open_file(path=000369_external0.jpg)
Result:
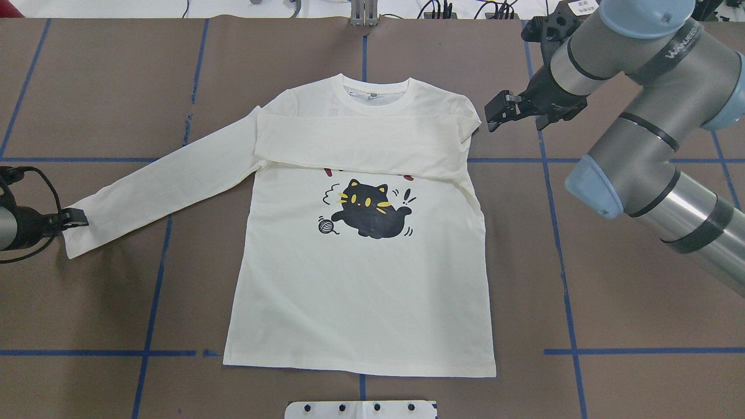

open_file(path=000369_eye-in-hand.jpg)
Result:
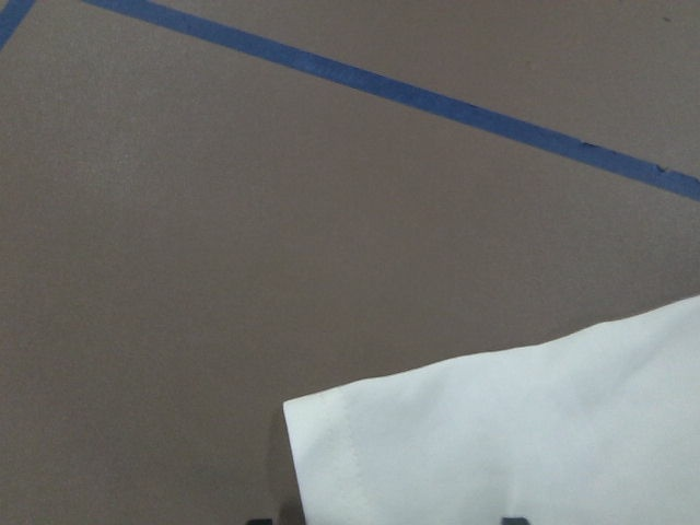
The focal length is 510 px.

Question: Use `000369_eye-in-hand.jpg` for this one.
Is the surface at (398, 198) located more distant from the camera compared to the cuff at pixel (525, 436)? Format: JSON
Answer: {"result": true}

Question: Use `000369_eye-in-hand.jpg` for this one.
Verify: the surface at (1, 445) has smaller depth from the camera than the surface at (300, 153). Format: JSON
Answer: {"result": true}

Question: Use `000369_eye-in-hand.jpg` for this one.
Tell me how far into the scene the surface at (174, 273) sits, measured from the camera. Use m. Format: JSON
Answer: {"result_m": 0.176}

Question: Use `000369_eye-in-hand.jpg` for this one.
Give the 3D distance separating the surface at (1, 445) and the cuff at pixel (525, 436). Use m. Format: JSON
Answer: {"result_m": 0.163}

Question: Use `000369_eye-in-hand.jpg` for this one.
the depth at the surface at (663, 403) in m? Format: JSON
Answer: {"result_m": 0.167}

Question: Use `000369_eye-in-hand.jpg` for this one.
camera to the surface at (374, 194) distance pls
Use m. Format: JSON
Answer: {"result_m": 0.189}

